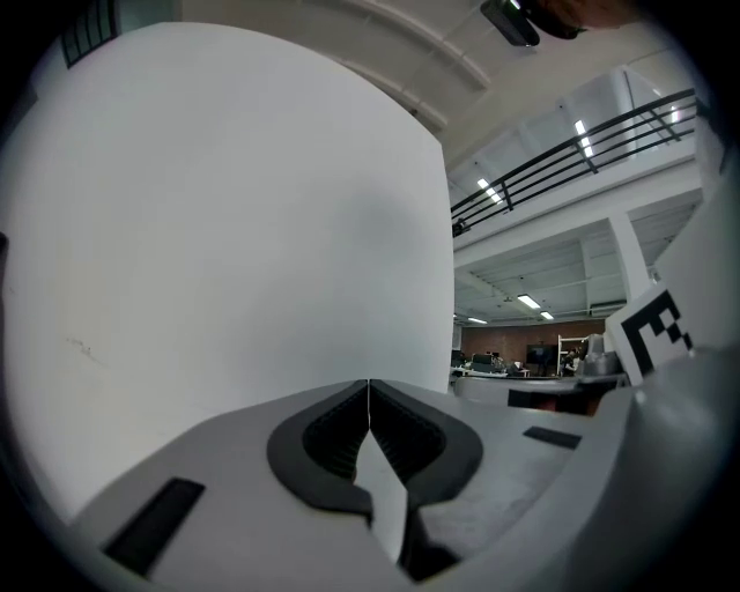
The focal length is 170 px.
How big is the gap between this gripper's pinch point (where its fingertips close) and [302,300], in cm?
19.2

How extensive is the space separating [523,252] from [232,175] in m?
2.615

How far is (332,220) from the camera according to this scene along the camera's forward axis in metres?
0.302

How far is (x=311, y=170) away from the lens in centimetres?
29.6

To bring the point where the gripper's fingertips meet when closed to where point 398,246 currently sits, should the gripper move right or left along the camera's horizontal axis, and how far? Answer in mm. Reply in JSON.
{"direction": "right", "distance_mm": 55}

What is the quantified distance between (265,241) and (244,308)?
108 millimetres

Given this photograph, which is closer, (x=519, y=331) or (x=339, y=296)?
(x=339, y=296)

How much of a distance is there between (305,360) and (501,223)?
8.597 ft

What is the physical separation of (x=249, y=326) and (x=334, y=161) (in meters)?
0.371

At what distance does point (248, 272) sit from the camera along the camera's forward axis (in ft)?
0.742

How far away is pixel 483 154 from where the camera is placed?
144.70 inches

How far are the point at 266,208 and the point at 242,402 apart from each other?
30.4cm

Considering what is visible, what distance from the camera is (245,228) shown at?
0.755 feet

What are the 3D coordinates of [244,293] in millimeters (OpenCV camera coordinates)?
(-179, -5, 220)

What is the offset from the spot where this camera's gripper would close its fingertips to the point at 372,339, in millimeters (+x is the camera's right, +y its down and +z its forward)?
(-1, 22, 195)

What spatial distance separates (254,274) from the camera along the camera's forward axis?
0.231 meters

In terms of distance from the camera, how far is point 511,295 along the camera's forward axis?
3727mm

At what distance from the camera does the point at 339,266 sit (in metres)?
0.296

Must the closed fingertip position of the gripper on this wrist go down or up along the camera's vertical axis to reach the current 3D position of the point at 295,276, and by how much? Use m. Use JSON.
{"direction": "up", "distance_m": 0.084}

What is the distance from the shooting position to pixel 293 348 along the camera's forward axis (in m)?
0.242

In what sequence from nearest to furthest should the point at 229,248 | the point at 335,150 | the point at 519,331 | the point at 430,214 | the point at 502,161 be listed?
1. the point at 229,248
2. the point at 335,150
3. the point at 430,214
4. the point at 502,161
5. the point at 519,331

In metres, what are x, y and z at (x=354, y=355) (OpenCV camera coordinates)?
(-0.025, 0.099, 0.285)

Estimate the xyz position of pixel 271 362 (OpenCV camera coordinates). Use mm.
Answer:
(-141, 95, 223)

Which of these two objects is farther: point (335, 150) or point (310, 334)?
point (335, 150)

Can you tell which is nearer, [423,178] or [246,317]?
[246,317]

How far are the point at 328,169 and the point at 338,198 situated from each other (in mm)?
77

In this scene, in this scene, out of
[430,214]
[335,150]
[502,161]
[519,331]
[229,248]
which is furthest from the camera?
[519,331]
